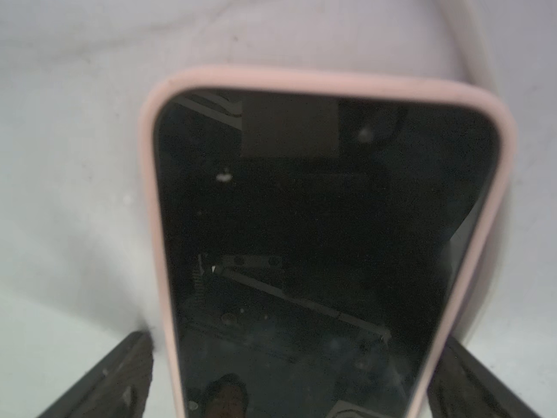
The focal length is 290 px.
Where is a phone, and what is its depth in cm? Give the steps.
Pixel: (276, 226)
Edge pixels: (154, 250), (481, 250)
Span in pixels = 481 - 154 = 327 px
Physical span ~ 8.2 cm
Depth = focal length * physical span / span in pixels = 290 * 8.2 / 327 = 7.3 cm
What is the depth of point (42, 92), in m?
0.062
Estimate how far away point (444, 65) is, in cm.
5.8
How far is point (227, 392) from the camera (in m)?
0.090
